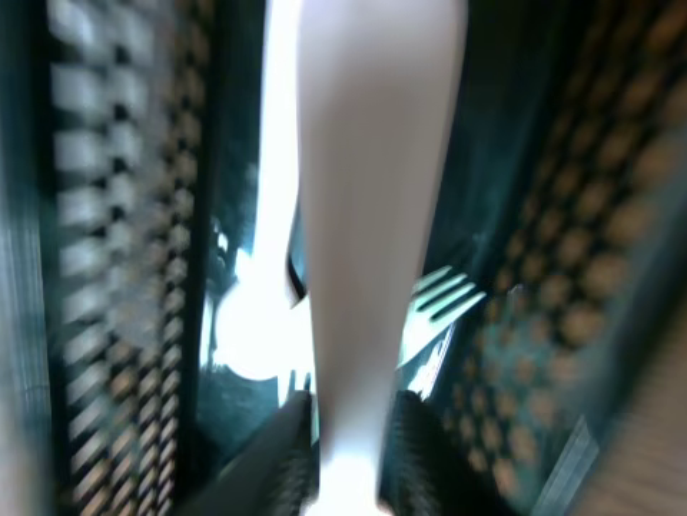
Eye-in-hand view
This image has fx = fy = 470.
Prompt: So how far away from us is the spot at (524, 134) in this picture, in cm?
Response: Roughly 13.9 cm

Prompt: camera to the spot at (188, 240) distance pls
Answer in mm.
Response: Roughly 153 mm

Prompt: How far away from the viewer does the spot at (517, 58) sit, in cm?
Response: Roughly 13.2 cm

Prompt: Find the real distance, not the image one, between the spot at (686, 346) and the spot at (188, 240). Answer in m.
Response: Roughly 0.187 m

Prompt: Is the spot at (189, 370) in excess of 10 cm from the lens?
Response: Yes

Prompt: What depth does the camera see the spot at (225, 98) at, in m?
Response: Roughly 0.144 m

